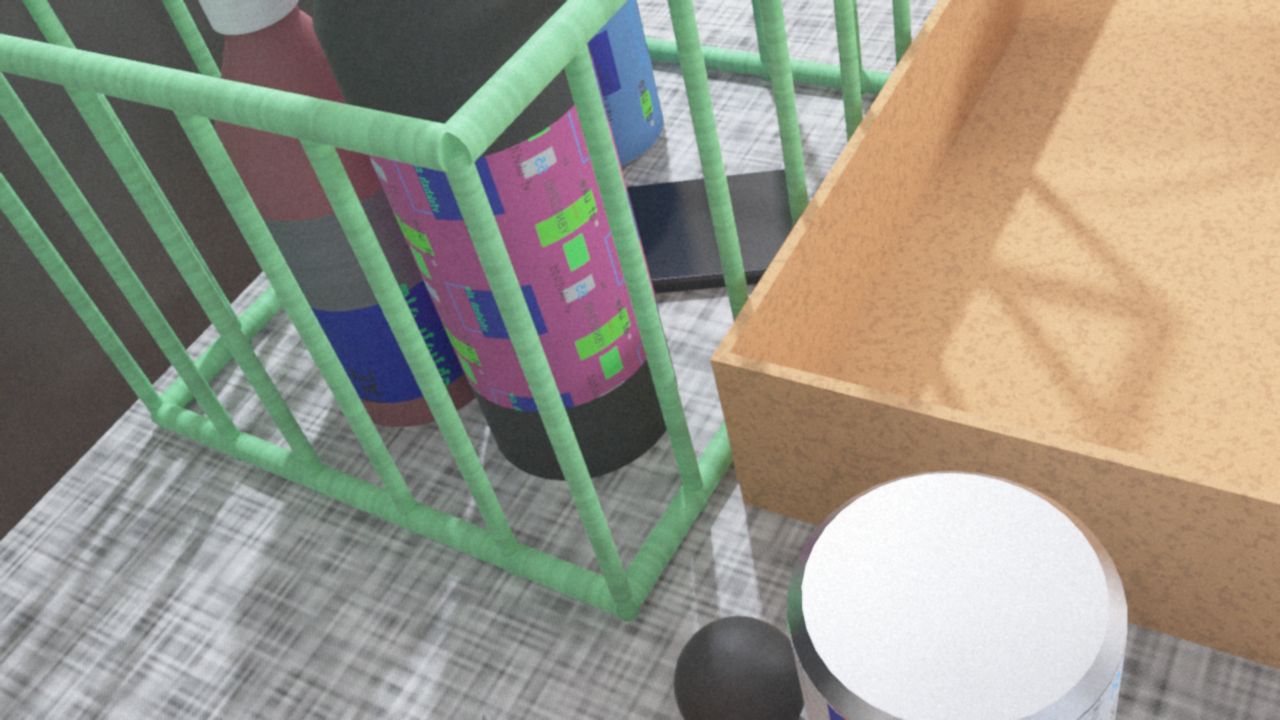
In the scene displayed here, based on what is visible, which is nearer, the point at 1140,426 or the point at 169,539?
the point at 1140,426

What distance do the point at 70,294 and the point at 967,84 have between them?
0.384 metres

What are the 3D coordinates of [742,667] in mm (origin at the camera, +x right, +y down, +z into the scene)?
(29, 88, 352)

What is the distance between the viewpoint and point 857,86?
465 millimetres

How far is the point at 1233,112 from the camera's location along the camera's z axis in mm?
528

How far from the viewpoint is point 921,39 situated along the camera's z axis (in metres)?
0.486

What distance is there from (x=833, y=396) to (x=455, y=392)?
182 millimetres

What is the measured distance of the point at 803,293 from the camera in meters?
0.433

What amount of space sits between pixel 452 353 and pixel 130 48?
257mm

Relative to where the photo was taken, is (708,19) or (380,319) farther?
(708,19)

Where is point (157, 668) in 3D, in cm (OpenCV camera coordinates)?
(-17.3, 11.1, 44.2)

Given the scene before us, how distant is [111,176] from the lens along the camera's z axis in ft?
1.992

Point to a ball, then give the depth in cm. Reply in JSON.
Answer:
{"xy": [738, 673], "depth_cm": 35.2}

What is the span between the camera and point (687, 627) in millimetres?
410

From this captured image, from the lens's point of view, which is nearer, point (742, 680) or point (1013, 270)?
point (742, 680)

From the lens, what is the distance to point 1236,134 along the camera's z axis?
518 millimetres

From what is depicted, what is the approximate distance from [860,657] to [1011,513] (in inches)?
2.01

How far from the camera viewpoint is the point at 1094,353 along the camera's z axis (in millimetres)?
452
